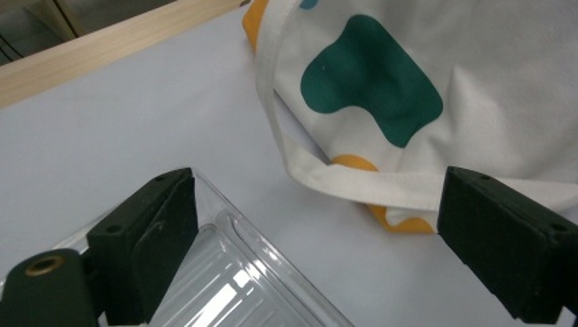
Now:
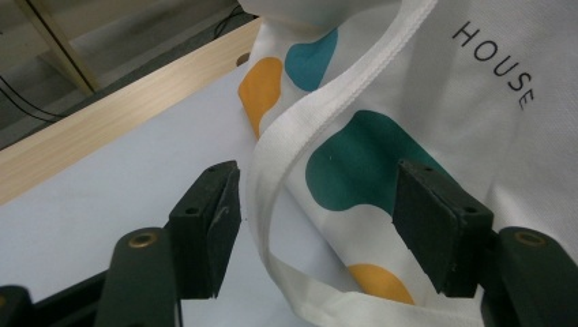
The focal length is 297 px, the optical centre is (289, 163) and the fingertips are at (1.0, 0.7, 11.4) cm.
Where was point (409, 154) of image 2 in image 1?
[390, 54]
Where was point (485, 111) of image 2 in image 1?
[453, 7]
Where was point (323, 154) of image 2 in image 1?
[317, 65]
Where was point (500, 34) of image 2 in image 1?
out of view
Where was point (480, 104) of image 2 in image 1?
[449, 1]
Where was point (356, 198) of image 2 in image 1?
[343, 101]
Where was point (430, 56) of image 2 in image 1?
out of view
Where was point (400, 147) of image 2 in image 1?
[382, 48]
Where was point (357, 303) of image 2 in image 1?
[338, 171]
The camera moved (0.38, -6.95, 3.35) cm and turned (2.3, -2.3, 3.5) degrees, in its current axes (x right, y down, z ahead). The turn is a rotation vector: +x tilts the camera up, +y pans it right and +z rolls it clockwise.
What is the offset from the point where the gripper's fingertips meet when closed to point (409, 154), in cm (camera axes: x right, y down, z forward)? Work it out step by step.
Match in image 1: (390, 54)
Lens distortion: small
Corrected for the turn = (390, 54) rotated by (-2.3, 2.3, -3.5) degrees = (395, 60)
Shift in y = 60 - 154 = -94 px
Pixels from centre = 60 - 163 = -103 px
Depth = (focal length * move down - pixels from centre * move ahead) / shift = (297 * (-6.95) - (-103) * 3.35) / (-94) = (-2064.15 - (-345.05)) / (-94) = -1719.1 / (-94) = 18.3 cm
Right of the camera = (x - centre x) * depth / focal length = (409 - 289) * 18.3 / 297 = 7.4 cm
Down from the camera = (y - centre y) * depth / focal length = (154 - 163) * 18.3 / 297 = -0.6 cm
Offset = (right, down, depth) - fingertips = (7.4, -0.6, 18.3) - (1.0, 0.7, 11.4) = (6.4, -1.3, 6.9) cm
If I closed now, would that point be between the fingertips? no
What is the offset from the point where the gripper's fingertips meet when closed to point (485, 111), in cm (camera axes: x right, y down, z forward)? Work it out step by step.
Match in image 1: (453, 7)
Lens distortion: small
Corrected for the turn = (453, 7) rotated by (-2.3, 2.3, -3.5) degrees = (456, 9)
Shift in y = 9 - 111 = -102 px
Pixels from centre = 9 - 163 = -154 px
Depth = (focal length * move down - pixels from centre * move ahead) / shift = (297 * (-6.95) - (-154) * 3.35) / (-102) = (-2064.15 - (-515.9)) / (-102) = -1548.25 / (-102) = 15.2 cm
Right of the camera = (x - centre x) * depth / focal length = (485 - 289) * 15.2 / 297 = 10.0 cm
Down from the camera = (y - centre y) * depth / focal length = (111 - 163) * 15.2 / 297 = -2.7 cm
Offset = (right, down, depth) - fingertips = (10.0, -2.7, 15.2) - (1.0, 0.7, 11.4) = (9.0, -3.4, 3.8) cm
If I closed now, would that point be between the fingertips? no
